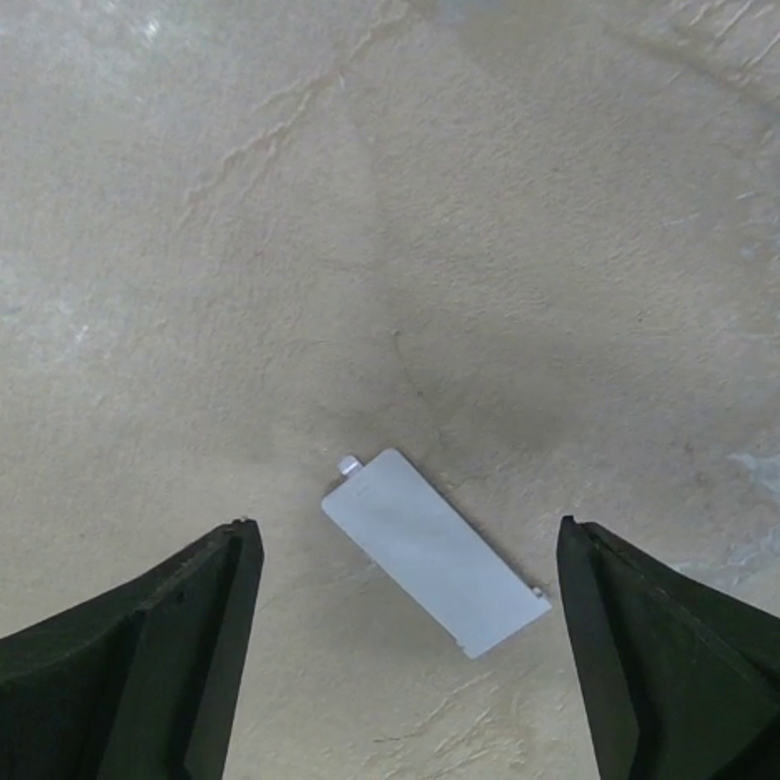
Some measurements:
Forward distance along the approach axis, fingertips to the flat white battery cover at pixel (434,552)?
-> 12mm
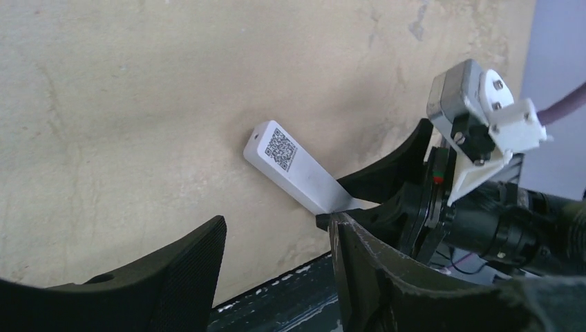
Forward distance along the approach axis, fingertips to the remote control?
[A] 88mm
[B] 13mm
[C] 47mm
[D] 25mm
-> A
